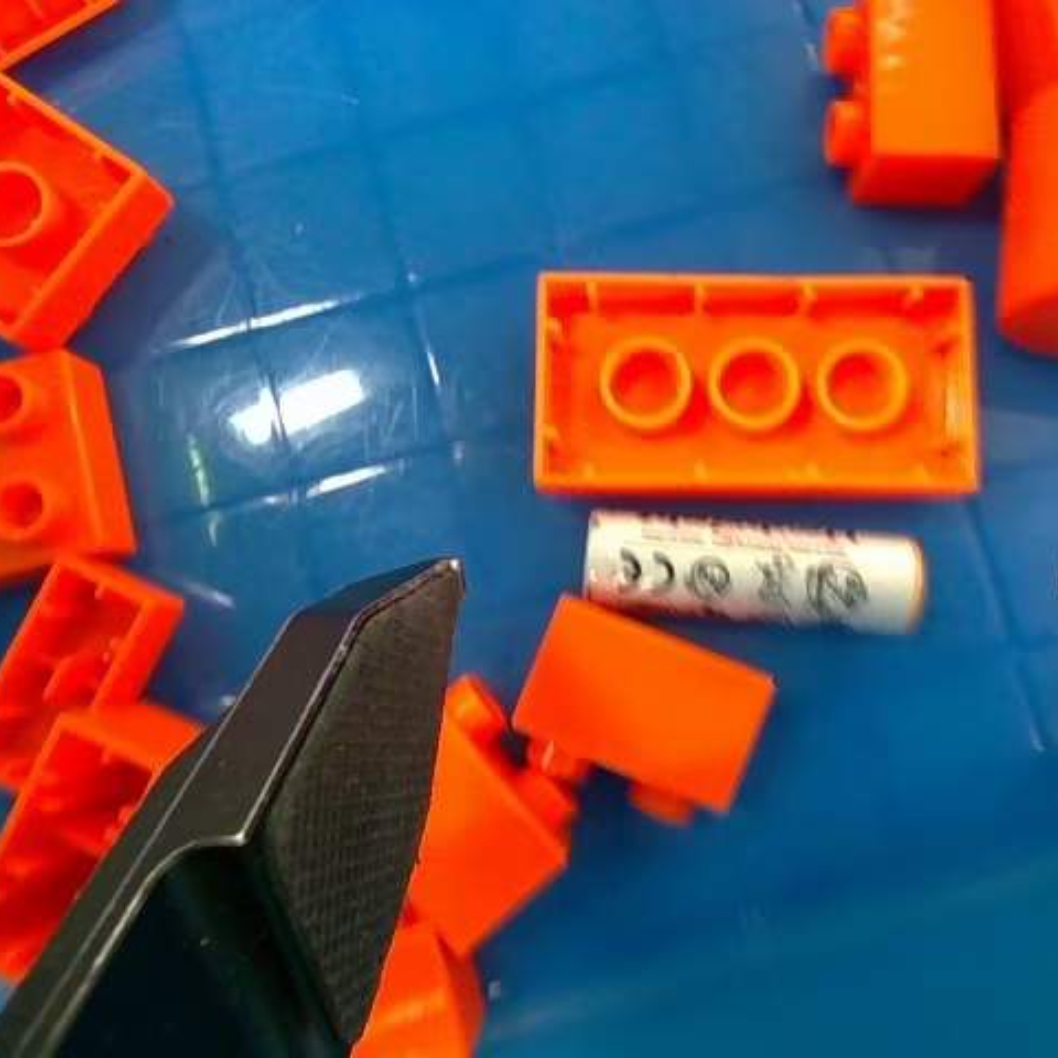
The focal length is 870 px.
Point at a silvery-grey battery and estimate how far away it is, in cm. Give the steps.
Location: (752, 571)
Endpoints: (584, 558), (925, 587)
Apparent size = sqrt((925 - 584)^2 + (587 - 558)^2) = 342 px
Actual size: about 4.8 cm
Depth = focal length * actual size / apparent size = 870 * 4.8 / 342 = 12.2 cm
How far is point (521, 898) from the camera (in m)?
0.114
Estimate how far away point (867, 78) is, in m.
0.128
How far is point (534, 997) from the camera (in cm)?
12.0
